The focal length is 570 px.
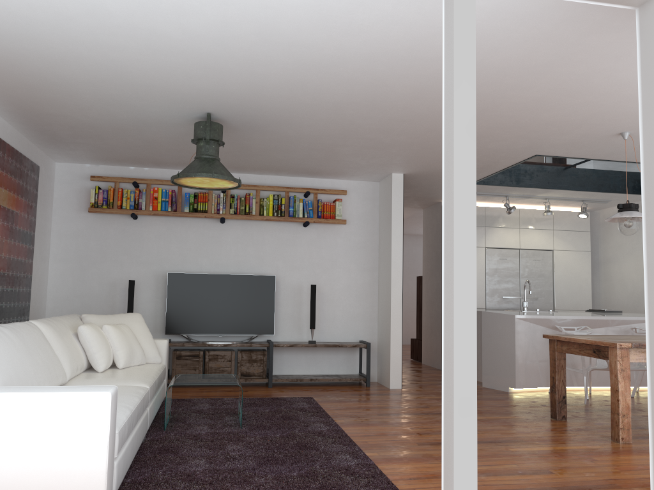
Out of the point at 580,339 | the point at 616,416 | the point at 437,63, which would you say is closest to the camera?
the point at 437,63

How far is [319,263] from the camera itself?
6983mm

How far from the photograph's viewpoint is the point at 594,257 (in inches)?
358

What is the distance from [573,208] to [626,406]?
17.4ft

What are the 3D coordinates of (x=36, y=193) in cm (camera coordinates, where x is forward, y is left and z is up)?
(583, 299, 53)

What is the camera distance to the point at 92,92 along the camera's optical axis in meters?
4.21

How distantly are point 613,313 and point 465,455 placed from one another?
19.8ft

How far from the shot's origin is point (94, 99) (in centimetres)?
435

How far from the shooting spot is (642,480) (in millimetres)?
3297

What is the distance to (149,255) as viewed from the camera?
6.61 meters

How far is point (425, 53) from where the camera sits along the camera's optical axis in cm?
343

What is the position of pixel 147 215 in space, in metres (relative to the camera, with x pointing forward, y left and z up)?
(6.64, 2.10, 0.34)

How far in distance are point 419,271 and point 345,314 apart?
6391 mm

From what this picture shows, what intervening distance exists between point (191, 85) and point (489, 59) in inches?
80.1

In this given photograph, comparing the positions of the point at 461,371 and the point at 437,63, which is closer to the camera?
the point at 461,371

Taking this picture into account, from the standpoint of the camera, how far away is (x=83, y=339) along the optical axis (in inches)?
171

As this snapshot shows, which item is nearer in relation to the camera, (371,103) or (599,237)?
(371,103)

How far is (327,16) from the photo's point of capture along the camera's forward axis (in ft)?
9.82

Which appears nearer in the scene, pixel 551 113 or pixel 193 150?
pixel 551 113

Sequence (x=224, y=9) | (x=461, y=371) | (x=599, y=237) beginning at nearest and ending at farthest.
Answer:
(x=461, y=371) → (x=224, y=9) → (x=599, y=237)

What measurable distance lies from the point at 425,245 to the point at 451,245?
23.6 feet

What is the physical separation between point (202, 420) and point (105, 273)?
2.70 metres

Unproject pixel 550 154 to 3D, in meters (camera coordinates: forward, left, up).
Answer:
(5.68, -2.24, 0.91)
